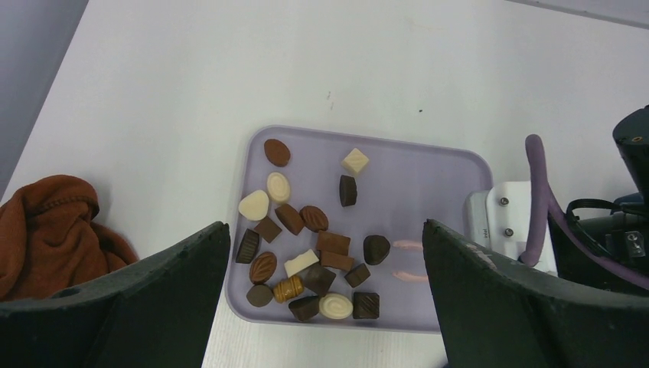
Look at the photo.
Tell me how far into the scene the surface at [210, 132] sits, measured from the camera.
40cm
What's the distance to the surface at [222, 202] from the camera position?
37cm
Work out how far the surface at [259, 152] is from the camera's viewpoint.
39cm
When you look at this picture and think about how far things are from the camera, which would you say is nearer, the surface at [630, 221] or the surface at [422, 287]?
the surface at [630, 221]
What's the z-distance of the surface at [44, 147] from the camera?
36cm
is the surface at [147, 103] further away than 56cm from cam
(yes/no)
no
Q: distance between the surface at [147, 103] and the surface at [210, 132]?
8cm
